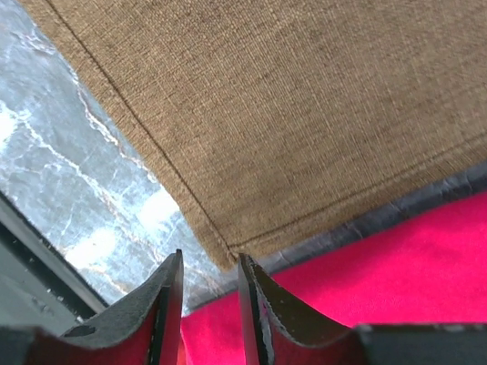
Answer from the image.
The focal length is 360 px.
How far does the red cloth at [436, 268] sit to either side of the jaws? Probably 8.6 centimetres right.
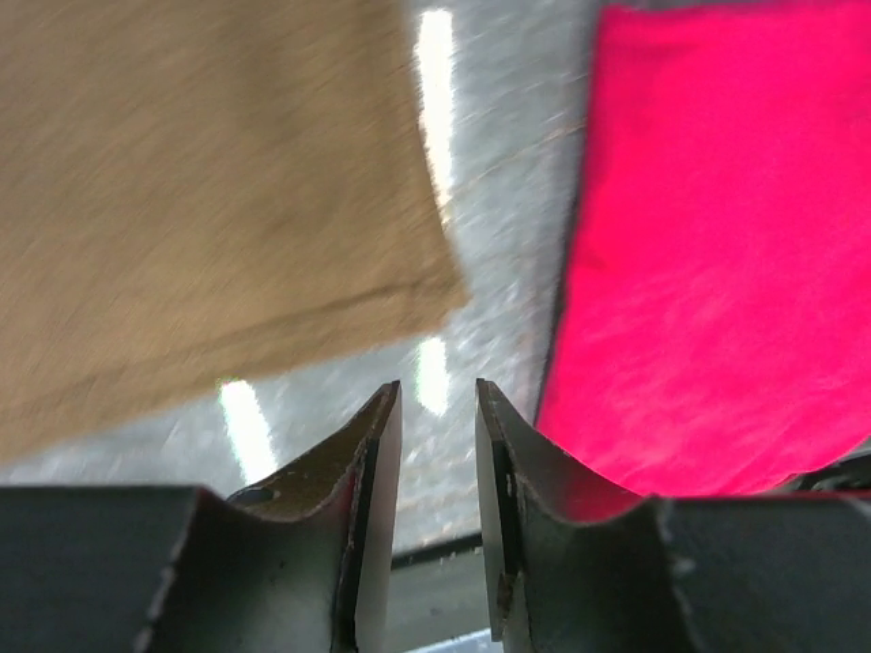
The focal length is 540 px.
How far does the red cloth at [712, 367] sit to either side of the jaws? Probably 12.9 centimetres right.
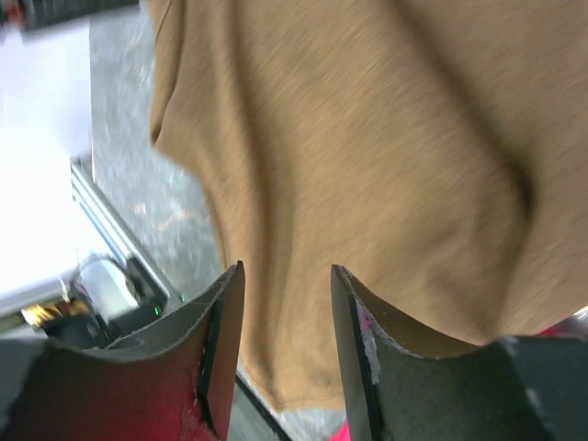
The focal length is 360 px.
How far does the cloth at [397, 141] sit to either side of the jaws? Probably 6.0 centimetres right.
